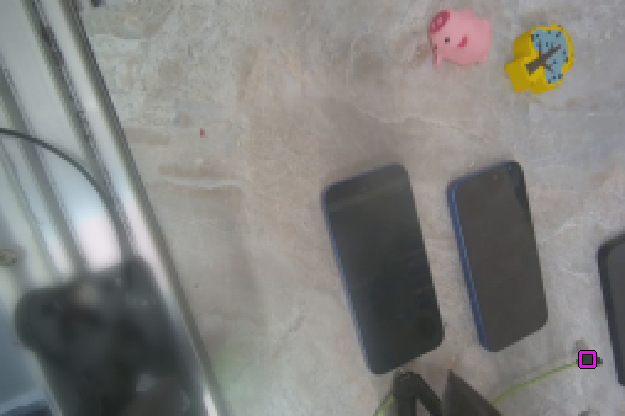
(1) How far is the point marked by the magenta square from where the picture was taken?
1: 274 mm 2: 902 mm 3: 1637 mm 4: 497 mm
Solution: 1: 274 mm
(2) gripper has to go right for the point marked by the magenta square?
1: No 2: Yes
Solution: 2: Yes
